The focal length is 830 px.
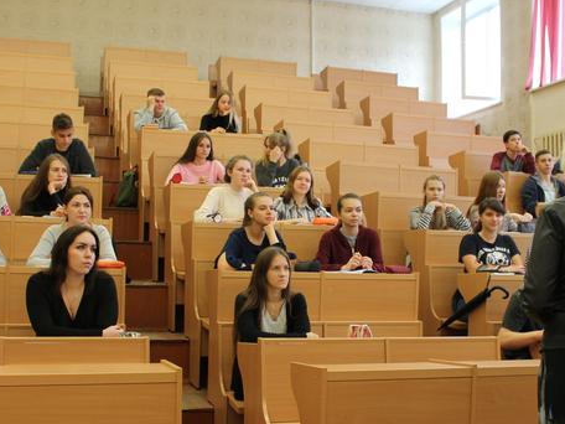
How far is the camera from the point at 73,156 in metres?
4.92

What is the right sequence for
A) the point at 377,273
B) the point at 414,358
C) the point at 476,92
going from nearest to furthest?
the point at 414,358 → the point at 377,273 → the point at 476,92

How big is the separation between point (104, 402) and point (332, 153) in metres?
4.04

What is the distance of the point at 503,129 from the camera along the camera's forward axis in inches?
327

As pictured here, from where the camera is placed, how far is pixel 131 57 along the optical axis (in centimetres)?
797

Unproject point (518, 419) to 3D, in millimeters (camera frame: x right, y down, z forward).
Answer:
(677, 595, 2338)

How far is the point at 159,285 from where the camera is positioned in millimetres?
4173

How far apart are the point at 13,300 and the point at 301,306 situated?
1.15 m

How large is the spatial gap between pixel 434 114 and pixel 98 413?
256 inches

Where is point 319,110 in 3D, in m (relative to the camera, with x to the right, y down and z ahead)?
(0.30, -0.83, 6.91)

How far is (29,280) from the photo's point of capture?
119 inches

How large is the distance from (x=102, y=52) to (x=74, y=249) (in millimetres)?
6146

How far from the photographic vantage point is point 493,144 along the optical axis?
22.9ft

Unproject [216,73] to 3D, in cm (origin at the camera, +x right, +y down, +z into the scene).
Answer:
(-66, -138, 846)

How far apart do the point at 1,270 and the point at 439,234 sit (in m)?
2.13

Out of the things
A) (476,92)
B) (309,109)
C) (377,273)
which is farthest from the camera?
(476,92)

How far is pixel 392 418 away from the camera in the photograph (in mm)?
2202

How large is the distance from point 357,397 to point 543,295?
741 millimetres

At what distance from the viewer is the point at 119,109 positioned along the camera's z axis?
6.56 metres

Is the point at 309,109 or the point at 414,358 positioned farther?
the point at 309,109

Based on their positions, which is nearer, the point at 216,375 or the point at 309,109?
the point at 216,375

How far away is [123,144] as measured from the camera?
619cm
